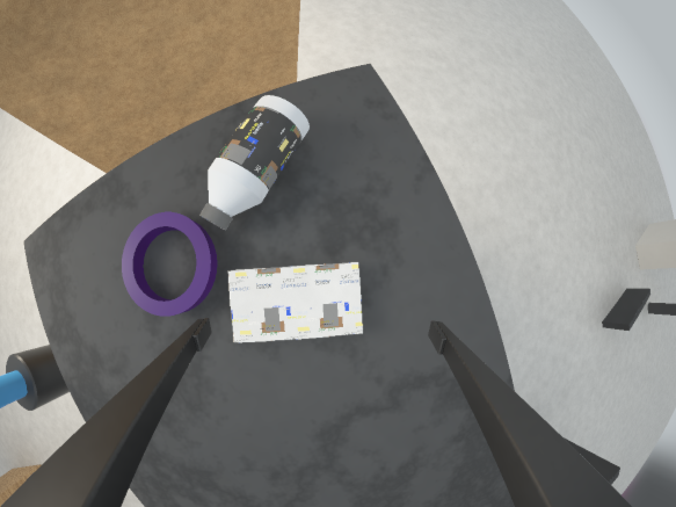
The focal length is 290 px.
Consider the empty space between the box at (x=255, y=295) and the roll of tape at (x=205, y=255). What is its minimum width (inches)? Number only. 0.7
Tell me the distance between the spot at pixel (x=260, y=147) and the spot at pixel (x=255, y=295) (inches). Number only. 5.4
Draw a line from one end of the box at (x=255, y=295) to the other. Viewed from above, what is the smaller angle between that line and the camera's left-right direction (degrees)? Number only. 4
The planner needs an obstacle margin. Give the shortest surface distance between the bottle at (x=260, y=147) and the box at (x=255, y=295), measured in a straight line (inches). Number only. 1.5
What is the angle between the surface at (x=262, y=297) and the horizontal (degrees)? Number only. 0
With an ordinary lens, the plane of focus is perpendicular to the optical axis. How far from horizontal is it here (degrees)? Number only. 10
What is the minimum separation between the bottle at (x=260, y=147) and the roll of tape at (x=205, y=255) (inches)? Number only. 0.4
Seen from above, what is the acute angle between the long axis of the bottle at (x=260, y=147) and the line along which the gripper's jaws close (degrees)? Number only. 62
